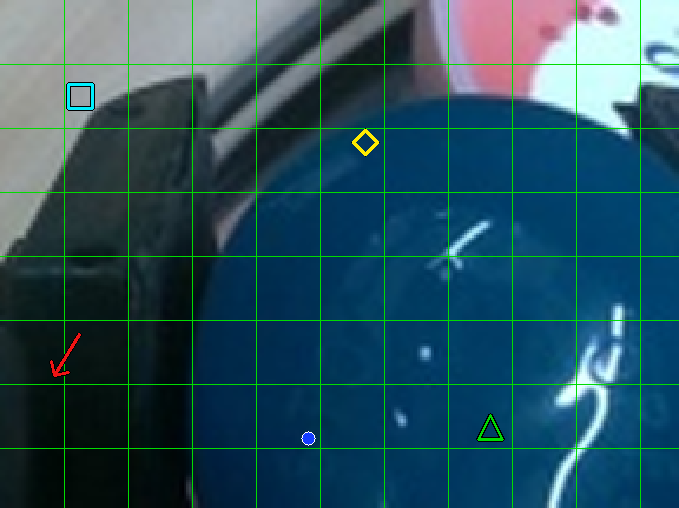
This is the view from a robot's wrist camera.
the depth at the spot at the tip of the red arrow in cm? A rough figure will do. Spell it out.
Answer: Eight centimetres.
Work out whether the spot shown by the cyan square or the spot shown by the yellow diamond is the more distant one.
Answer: The spot shown by the cyan square.
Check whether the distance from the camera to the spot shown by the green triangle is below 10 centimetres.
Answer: Yes.
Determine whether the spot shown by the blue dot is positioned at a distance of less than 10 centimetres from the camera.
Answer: Yes.
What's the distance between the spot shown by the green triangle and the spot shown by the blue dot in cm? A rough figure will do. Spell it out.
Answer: One centimetre.
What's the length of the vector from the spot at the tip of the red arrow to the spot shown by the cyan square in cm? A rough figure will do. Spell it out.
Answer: Sixteen centimetres.
